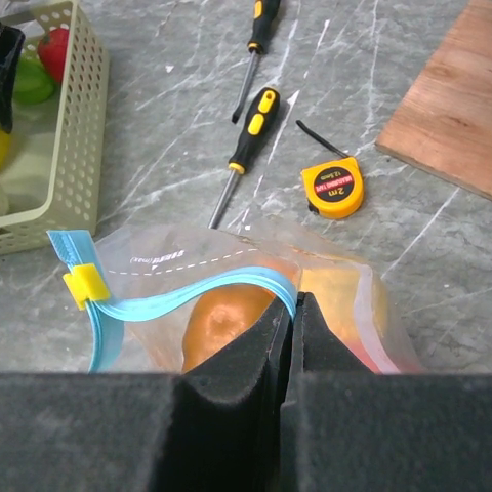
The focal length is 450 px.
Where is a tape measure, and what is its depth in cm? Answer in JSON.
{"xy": [332, 179], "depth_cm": 43.6}
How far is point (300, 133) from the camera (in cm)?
48.9
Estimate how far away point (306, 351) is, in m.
0.090
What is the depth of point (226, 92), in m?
0.529
